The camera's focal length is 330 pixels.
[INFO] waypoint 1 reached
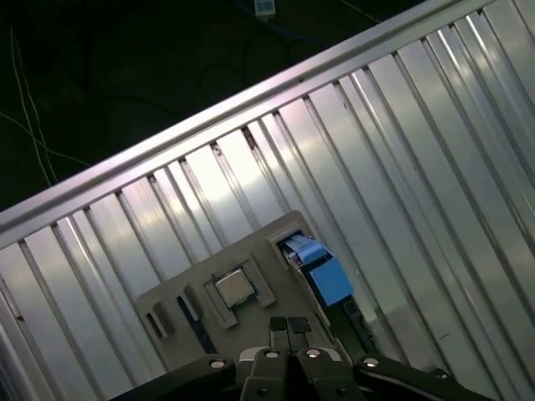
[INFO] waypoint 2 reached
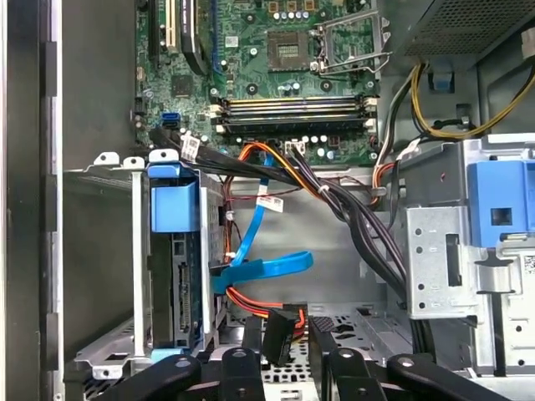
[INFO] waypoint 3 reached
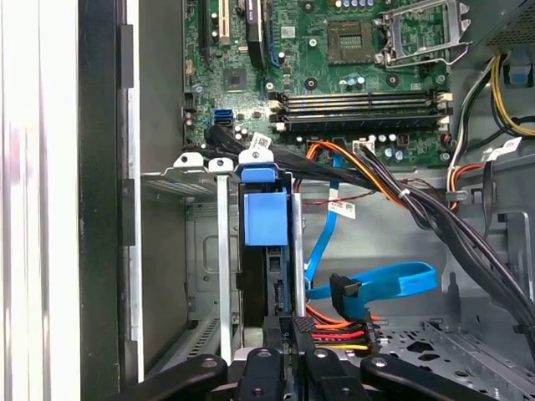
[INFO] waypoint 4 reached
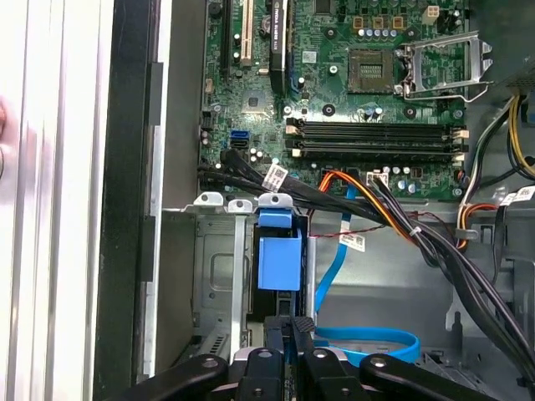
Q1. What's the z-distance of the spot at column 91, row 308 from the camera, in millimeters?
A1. 334

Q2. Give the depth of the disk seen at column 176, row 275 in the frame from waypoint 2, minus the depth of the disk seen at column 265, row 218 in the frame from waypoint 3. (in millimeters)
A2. 31

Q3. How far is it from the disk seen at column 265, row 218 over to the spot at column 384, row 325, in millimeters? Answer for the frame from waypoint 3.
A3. 211

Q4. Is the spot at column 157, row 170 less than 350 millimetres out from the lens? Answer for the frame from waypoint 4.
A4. yes

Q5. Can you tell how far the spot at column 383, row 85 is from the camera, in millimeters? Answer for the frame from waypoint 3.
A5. 304

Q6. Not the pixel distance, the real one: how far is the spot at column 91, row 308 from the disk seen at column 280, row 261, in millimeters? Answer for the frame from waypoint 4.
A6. 262

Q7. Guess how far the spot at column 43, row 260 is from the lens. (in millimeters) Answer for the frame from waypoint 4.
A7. 338

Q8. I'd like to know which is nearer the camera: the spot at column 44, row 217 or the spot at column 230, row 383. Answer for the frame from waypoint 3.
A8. spot at column 230, row 383

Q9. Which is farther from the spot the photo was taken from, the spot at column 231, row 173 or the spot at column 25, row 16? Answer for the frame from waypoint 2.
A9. spot at column 231, row 173

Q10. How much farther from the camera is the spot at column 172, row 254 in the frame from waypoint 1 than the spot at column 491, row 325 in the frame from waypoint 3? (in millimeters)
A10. 116

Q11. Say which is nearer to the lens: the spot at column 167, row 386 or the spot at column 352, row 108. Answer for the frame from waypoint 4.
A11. spot at column 167, row 386

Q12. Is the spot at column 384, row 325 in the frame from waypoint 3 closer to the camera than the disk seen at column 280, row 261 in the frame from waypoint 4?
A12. no

